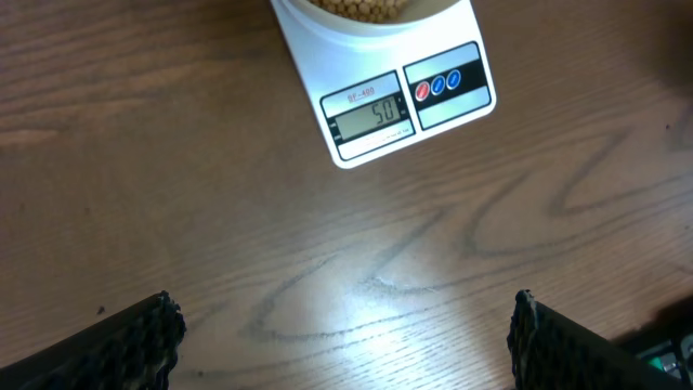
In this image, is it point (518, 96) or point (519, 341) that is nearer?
point (519, 341)

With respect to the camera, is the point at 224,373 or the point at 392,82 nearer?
the point at 392,82

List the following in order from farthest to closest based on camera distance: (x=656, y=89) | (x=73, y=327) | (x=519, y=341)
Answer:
(x=656, y=89) > (x=73, y=327) > (x=519, y=341)

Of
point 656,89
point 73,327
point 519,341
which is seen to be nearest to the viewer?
point 519,341

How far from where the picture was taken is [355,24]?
0.641 ft

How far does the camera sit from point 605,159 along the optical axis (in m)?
0.334

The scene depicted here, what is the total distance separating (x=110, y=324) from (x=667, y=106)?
458mm

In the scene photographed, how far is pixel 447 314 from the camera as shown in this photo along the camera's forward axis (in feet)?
1.083

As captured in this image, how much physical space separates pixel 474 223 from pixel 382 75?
0.516 feet

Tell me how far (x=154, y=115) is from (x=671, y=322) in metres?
0.532

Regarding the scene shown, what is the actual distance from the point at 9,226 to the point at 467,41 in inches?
15.70

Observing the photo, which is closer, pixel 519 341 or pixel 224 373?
pixel 519 341

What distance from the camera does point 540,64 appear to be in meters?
0.318

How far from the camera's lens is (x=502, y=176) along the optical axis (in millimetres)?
324

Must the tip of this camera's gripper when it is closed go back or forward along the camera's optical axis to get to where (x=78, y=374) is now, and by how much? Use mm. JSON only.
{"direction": "back", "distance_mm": 32}

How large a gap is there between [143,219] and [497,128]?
1.041 feet

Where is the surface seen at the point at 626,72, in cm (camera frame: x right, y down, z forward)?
(26.1, -11.6, 32.9)

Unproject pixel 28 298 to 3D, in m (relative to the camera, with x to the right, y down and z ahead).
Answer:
(-0.264, 0.085, 0.285)

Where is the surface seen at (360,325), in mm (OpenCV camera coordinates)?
(9, 119, 321)

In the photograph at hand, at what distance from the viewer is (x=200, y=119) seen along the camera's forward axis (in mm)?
288

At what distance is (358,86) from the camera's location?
0.922 ft

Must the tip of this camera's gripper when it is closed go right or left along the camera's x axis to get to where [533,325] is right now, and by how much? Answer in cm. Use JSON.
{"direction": "right", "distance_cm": 4.7}

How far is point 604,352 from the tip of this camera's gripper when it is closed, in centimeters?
5.7

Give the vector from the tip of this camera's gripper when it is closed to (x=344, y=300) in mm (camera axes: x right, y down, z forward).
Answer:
(-4, 61, 222)

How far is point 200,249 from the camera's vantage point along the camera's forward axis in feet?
0.977

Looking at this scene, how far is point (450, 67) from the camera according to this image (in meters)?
0.289

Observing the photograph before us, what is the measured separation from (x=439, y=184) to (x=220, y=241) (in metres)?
0.197
